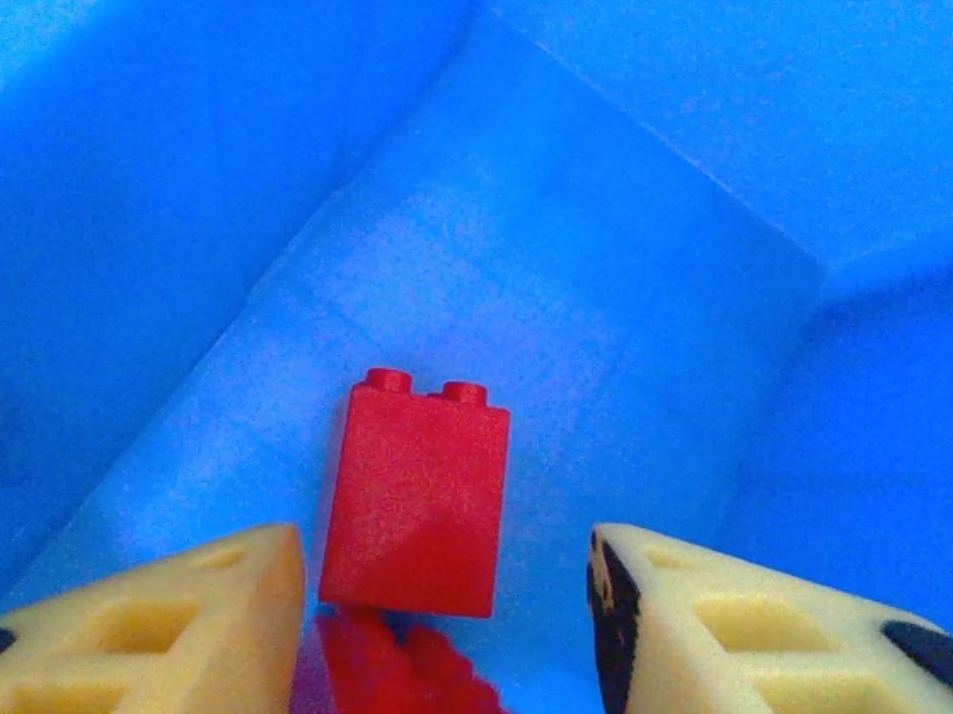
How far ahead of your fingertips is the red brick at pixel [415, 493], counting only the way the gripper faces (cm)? 2.7 centimetres
